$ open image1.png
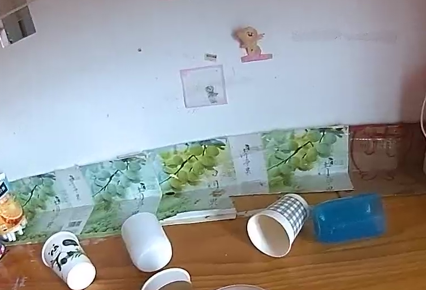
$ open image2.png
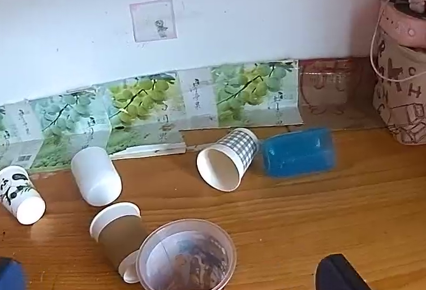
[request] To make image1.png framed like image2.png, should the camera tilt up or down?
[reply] Down.
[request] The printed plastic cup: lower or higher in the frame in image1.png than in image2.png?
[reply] Lower.
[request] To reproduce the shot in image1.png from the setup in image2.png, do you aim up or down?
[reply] Up.
